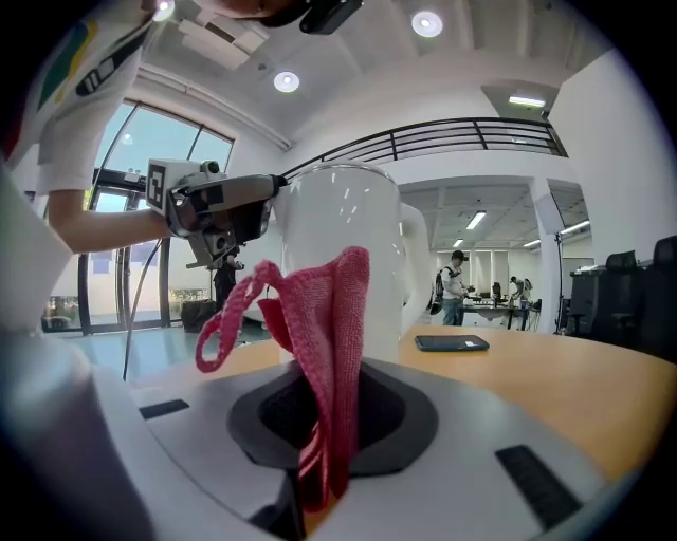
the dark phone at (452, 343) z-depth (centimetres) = 32.8
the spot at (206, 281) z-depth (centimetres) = 317.0
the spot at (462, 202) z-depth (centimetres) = 277.0
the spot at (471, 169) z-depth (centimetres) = 179.7
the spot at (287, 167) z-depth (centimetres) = 407.1
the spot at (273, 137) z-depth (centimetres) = 370.5
